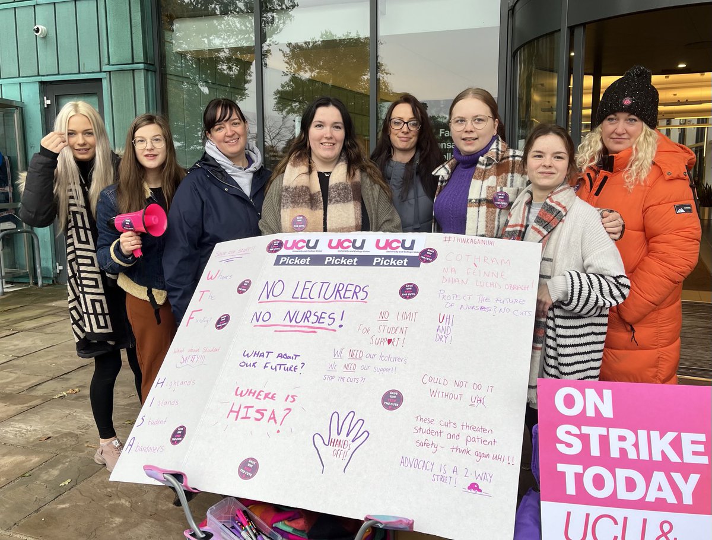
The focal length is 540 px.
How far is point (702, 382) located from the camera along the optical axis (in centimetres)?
417

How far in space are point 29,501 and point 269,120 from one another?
186 inches

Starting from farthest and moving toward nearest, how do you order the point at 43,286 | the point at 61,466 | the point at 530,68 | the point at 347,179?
the point at 43,286
the point at 530,68
the point at 61,466
the point at 347,179

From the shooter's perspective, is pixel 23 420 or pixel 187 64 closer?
pixel 23 420

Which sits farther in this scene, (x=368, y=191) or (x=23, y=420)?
(x=23, y=420)

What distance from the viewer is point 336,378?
184cm

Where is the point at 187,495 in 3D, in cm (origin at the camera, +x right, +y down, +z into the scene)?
(-73, 98, 235)

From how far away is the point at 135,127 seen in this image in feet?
8.82

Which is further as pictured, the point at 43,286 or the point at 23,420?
the point at 43,286

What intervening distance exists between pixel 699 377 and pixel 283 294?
12.6 feet

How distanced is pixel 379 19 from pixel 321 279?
186 inches

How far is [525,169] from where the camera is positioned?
2379 mm

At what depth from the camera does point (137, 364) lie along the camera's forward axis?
10.6ft

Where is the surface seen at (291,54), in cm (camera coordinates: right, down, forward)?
(-74, -249, 625)

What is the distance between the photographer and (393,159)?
298 cm

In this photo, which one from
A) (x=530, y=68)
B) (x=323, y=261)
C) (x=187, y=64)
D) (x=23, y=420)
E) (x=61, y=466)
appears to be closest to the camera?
(x=323, y=261)

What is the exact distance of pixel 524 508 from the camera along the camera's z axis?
1.69 metres

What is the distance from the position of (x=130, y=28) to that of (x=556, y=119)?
5135 mm

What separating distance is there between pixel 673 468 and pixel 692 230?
1.06 meters

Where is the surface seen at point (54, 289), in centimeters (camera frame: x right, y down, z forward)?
(-434, 29, 779)

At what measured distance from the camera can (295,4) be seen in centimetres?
618

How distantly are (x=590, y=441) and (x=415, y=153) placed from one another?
1.80m

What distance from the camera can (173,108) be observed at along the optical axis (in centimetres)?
683
